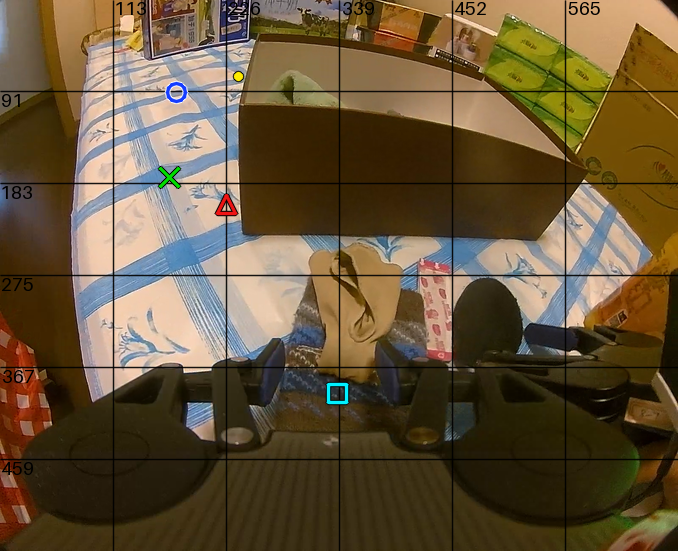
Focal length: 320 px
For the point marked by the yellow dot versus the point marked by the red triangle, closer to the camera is the point marked by the red triangle.
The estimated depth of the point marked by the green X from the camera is 28.9 centimeters.
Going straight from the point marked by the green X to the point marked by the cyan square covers 26.5 centimeters.
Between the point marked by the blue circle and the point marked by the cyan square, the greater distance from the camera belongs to the point marked by the blue circle.
